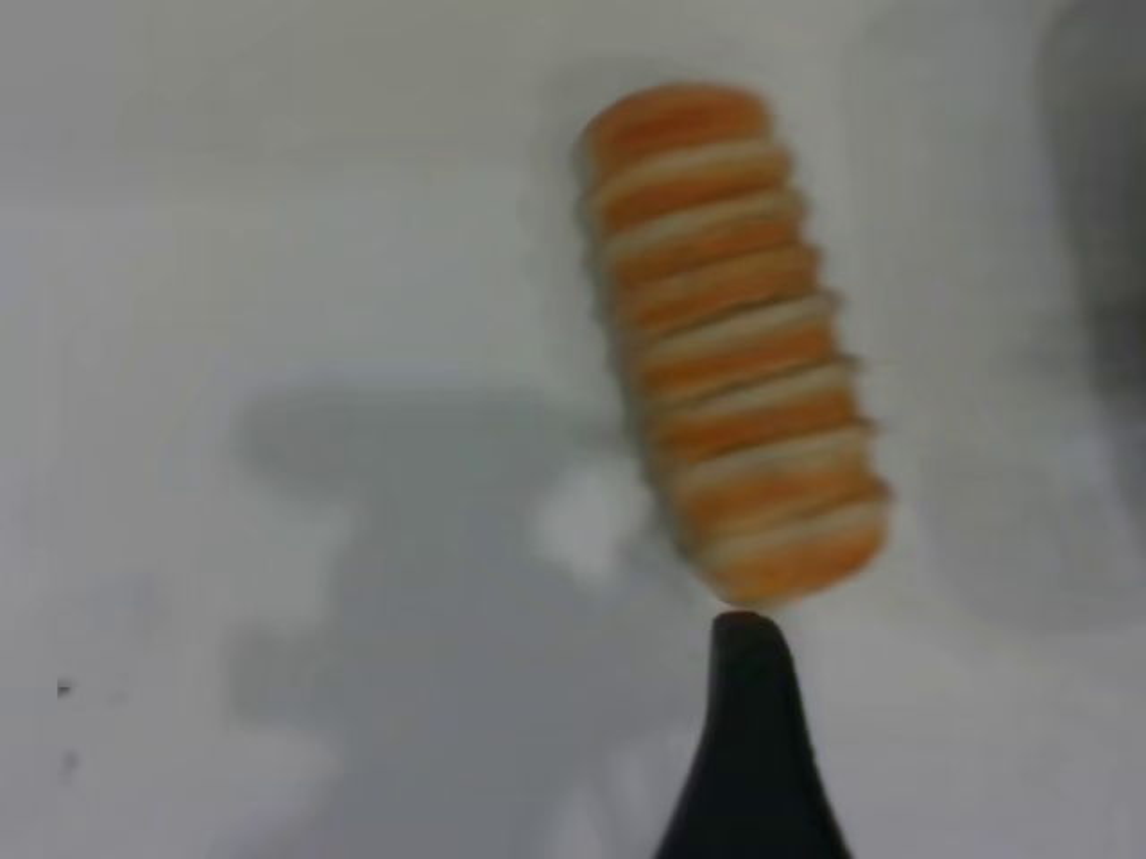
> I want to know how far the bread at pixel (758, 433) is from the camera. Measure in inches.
Depth: 11.8 in.
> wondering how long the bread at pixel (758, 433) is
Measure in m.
0.149 m end to end.
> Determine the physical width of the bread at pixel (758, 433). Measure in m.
Close to 0.062 m.
